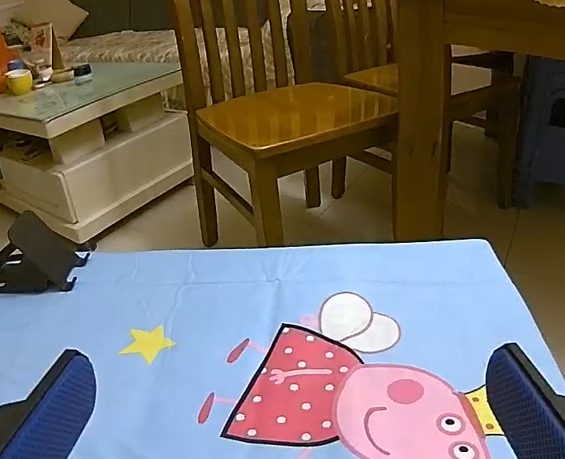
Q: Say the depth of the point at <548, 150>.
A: 53.3 inches.
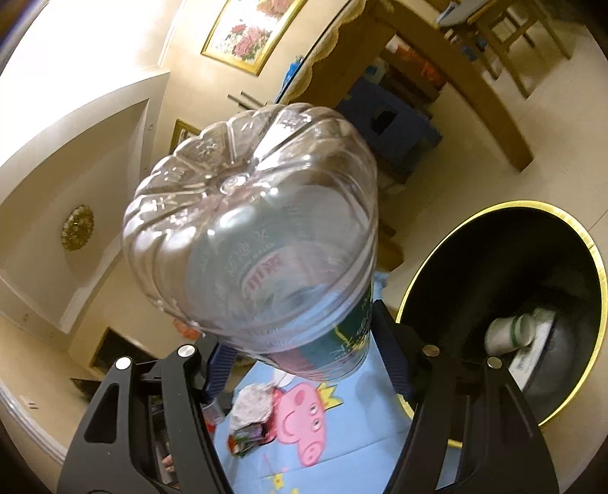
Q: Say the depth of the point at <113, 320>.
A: 98.4 inches.
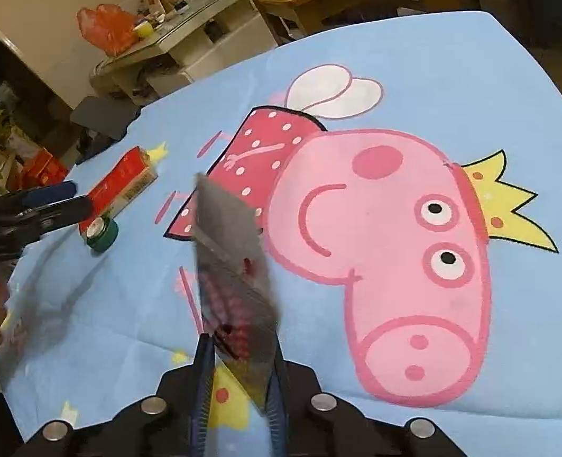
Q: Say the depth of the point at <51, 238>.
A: 13.7 inches.
